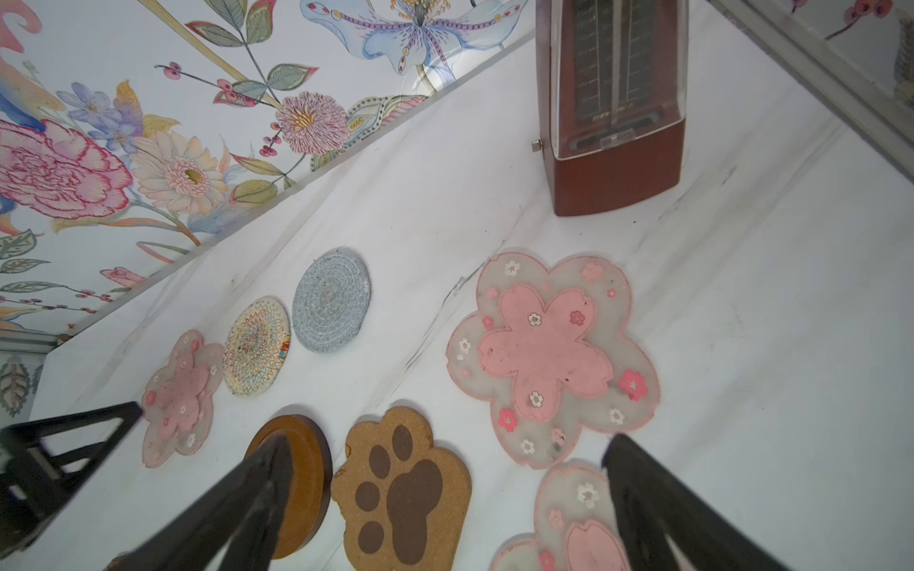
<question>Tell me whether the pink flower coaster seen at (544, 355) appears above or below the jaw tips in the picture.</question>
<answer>above</answer>
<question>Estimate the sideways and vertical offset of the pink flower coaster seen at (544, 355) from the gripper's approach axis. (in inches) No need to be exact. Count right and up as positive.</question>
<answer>(3, -3)</answer>
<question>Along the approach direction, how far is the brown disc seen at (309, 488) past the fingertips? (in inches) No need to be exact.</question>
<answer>4</answer>
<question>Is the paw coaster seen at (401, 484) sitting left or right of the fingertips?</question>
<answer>left</answer>
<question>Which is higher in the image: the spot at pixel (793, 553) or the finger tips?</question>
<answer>the finger tips</answer>
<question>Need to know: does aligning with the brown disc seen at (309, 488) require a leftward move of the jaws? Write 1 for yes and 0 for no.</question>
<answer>1</answer>
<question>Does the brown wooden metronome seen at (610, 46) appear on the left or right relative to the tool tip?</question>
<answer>right</answer>
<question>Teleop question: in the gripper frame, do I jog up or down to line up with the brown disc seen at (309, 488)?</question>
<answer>down</answer>
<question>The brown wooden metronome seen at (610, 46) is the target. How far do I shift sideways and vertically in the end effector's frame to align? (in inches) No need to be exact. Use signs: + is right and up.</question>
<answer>(4, 4)</answer>
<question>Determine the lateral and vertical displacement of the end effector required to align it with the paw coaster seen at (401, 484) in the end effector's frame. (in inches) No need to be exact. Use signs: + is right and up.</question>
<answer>(-1, -7)</answer>
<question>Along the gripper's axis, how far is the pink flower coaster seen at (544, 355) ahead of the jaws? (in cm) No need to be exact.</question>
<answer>13</answer>
